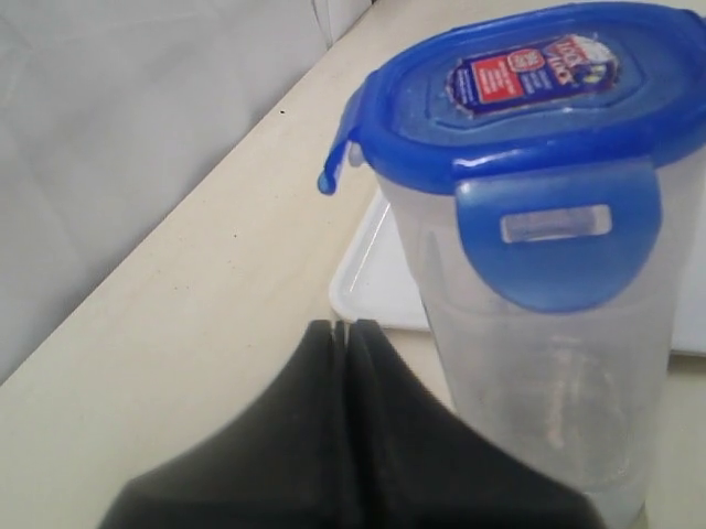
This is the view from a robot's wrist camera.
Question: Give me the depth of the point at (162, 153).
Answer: The camera is 502 mm from the point at (162, 153).

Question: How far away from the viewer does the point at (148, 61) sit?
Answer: The point at (148, 61) sits about 487 mm away.

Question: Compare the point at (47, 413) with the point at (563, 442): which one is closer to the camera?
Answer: It looks like the point at (563, 442) is nearer.

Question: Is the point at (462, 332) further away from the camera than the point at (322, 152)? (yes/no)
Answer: No

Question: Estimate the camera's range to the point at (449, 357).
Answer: Somewhere near 171 mm.

